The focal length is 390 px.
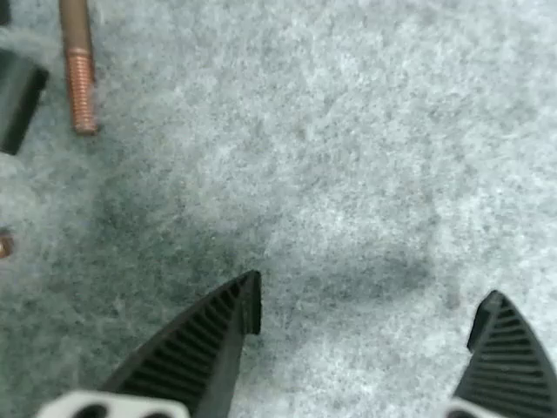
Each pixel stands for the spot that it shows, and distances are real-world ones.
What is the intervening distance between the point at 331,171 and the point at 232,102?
1.72 inches

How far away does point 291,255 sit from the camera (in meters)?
0.135

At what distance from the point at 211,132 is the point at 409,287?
88mm

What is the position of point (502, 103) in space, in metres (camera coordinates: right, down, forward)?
(0.077, -0.038, 0.143)

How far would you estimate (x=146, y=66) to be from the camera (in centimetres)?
14.5

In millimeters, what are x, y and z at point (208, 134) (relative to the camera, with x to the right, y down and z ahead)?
(-29, -27, 141)

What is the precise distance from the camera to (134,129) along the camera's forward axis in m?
0.141

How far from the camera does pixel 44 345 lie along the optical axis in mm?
131

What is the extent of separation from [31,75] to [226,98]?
67mm

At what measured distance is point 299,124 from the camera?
142 millimetres

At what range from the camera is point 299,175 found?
0.457ft

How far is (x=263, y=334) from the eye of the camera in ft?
0.431

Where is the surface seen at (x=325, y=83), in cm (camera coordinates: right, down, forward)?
(1.4, -4.6, 14.4)

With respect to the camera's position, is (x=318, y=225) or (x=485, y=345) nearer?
(x=485, y=345)

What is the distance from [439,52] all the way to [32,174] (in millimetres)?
153

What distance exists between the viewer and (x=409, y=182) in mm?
139

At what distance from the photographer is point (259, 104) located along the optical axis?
0.143m

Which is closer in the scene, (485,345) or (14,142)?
(485,345)

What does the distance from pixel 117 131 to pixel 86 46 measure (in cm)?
3.3

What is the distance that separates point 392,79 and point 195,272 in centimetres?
9.9
